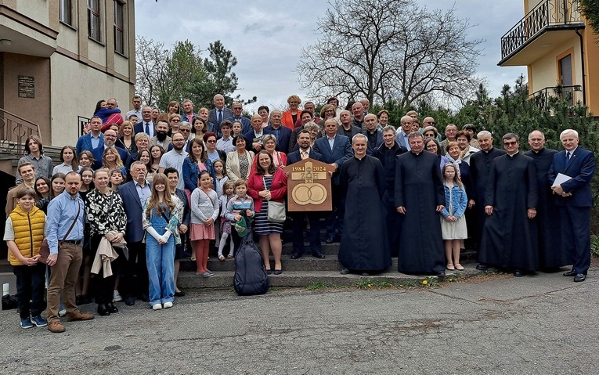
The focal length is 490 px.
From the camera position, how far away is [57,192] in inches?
250

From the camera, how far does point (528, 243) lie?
7.62 m

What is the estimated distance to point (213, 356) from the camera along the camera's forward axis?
459 cm

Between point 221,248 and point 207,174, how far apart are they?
1.29 meters

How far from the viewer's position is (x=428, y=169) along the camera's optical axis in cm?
770

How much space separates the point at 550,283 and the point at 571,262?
0.78 metres

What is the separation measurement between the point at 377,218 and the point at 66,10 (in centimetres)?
1466

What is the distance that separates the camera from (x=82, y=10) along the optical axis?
17656mm

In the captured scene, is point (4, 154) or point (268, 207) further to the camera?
point (4, 154)

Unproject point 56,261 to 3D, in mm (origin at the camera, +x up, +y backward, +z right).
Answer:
(-870, -5828, -2869)

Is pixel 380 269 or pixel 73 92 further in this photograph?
pixel 73 92

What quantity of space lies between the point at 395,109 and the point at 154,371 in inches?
484

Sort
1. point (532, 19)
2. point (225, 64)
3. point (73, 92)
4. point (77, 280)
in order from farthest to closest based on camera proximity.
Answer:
1. point (225, 64)
2. point (532, 19)
3. point (73, 92)
4. point (77, 280)

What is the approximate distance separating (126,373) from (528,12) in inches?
995

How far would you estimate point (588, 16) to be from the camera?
40.7 feet

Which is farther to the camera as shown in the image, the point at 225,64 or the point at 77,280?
the point at 225,64

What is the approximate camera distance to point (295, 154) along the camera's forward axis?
27.1 ft

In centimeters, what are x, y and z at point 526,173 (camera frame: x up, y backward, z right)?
(22, -774, 357)

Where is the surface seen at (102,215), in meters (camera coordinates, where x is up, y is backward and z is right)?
(-0.37, -6.41, -2.55)

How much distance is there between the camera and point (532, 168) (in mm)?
7688

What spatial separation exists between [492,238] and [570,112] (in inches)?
150

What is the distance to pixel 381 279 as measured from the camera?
7355 mm

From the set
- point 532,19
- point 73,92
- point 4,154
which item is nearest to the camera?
point 4,154
